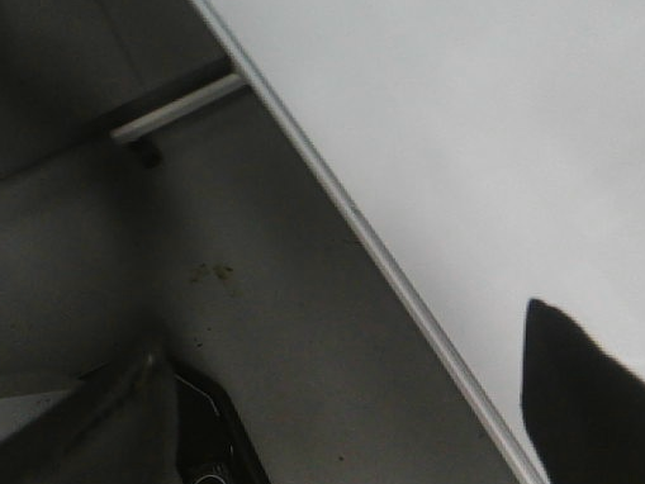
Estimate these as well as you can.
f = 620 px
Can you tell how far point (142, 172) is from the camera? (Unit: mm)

1273 mm

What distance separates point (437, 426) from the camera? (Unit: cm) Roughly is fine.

107 cm

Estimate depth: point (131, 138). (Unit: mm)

1265 mm

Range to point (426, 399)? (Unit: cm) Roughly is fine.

109 cm

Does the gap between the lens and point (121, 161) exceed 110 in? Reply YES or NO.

NO

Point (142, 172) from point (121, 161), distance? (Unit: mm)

54 mm

